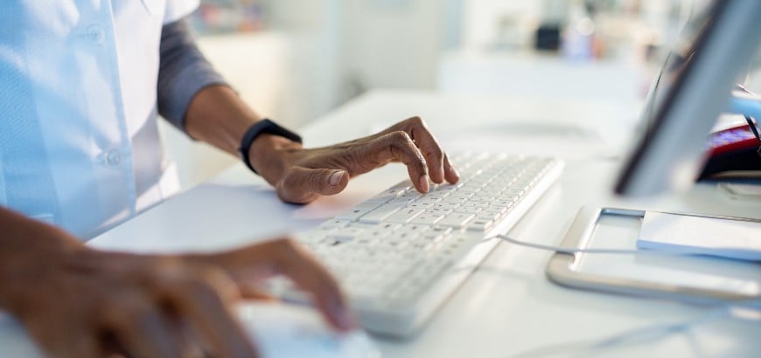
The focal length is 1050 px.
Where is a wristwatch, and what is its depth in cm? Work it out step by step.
Position in the image: (261, 130)
Edges: (238, 150), (282, 127)
Size in the image = √((282 - 238)² + (150 - 127)²) = 50 px
True size ≈ 5.5 cm
Distance = focal length · true size / size in the image = 1050 · 5.5 / 50 = 115.5 cm
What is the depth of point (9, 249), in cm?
75.6
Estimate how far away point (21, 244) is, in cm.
75.9
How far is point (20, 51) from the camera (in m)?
1.014
